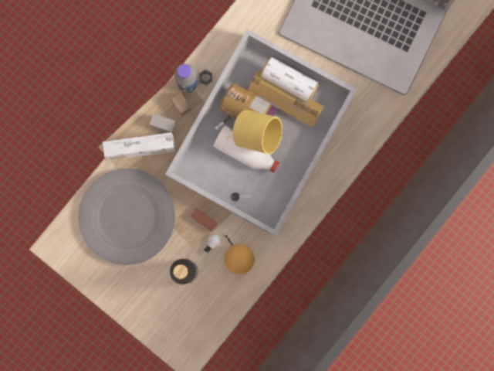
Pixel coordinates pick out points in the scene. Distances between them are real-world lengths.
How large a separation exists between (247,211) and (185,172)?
17.8cm

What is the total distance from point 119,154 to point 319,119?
0.496 meters

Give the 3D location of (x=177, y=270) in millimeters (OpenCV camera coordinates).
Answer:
(-153, 188, 2338)

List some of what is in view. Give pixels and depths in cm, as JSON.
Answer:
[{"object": "bulb", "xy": [212, 243], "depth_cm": 254.8}, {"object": "mug", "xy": [257, 131], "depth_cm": 242.4}]

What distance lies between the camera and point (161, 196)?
2.569 m

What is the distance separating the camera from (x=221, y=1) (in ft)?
11.174

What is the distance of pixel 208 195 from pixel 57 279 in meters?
1.007

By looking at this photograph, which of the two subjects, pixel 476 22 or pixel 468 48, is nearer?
pixel 476 22

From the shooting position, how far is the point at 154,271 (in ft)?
8.426

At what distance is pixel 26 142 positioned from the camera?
336.8 centimetres

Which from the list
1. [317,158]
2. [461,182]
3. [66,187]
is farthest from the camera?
[66,187]

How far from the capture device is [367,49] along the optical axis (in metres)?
2.601

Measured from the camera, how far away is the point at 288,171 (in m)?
2.584

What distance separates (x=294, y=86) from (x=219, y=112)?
204 mm

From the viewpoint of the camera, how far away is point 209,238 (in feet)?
8.383

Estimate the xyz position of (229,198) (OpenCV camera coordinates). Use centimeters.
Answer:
(-4.2, 3.1, 257.9)

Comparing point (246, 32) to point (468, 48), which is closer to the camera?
point (246, 32)

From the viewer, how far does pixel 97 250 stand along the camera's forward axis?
100.63 inches
